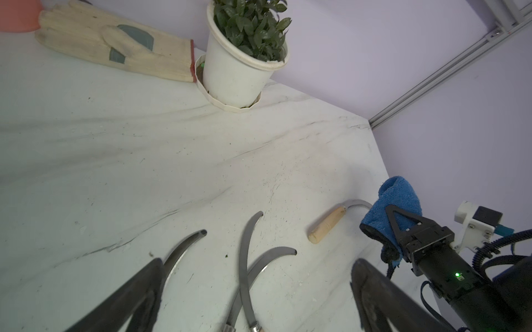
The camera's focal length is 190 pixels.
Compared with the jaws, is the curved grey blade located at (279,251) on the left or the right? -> Right
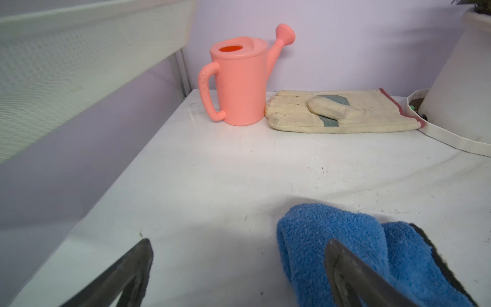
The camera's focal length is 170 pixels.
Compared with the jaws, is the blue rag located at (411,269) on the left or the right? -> Right
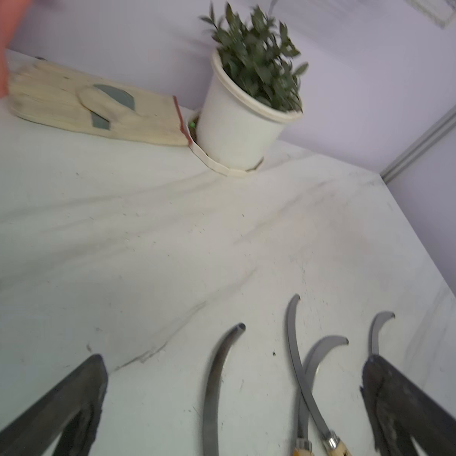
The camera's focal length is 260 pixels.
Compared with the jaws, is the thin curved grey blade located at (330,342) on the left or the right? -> Right
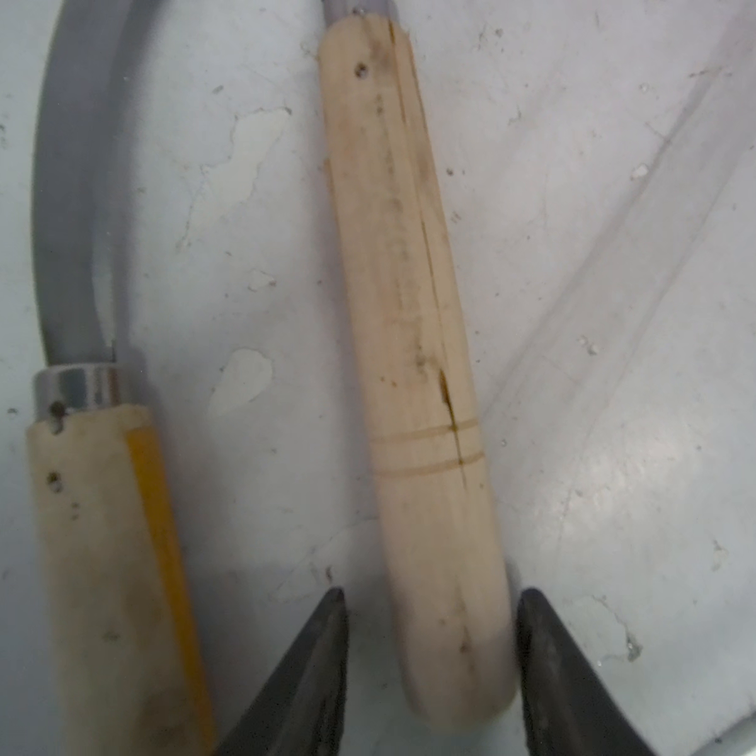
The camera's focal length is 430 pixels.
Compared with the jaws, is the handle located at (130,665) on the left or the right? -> Left
